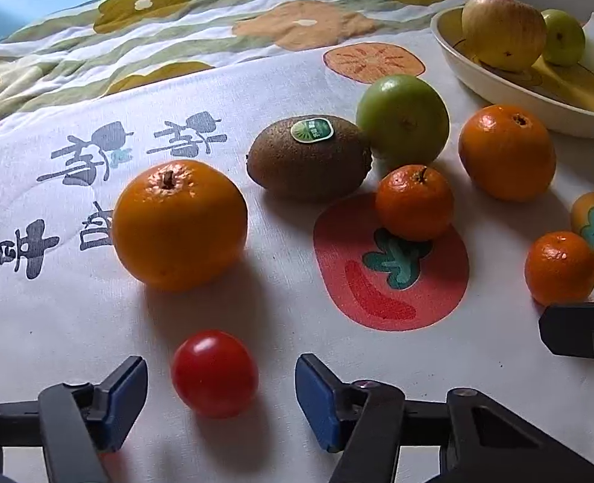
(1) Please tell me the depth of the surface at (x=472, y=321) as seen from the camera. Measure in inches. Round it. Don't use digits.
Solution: Seven inches.
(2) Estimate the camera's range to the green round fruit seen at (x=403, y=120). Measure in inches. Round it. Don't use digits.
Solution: Nine inches.
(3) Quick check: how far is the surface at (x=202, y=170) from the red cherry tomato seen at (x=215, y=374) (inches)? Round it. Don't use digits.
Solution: Four inches.
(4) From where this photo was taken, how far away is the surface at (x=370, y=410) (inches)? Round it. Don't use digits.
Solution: Four inches.
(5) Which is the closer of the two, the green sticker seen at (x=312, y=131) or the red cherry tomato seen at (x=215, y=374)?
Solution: The red cherry tomato.
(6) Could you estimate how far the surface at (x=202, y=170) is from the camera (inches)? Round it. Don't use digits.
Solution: Seven inches.
